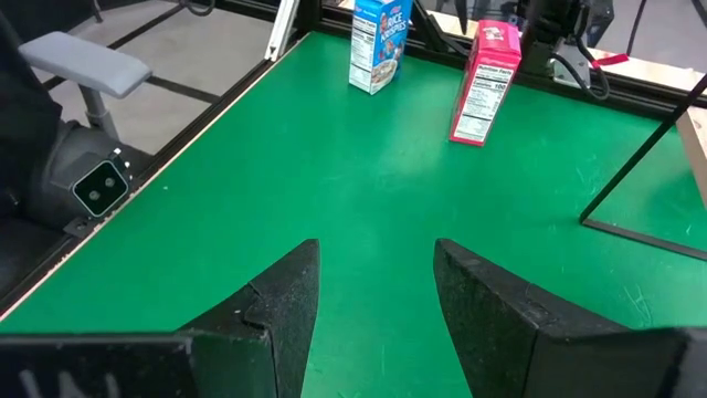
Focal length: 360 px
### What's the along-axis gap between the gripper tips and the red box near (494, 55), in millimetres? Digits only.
286

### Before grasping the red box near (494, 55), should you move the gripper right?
yep

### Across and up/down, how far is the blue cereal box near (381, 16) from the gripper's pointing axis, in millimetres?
right by 25 and up by 107

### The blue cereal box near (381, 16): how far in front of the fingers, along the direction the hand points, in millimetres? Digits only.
368

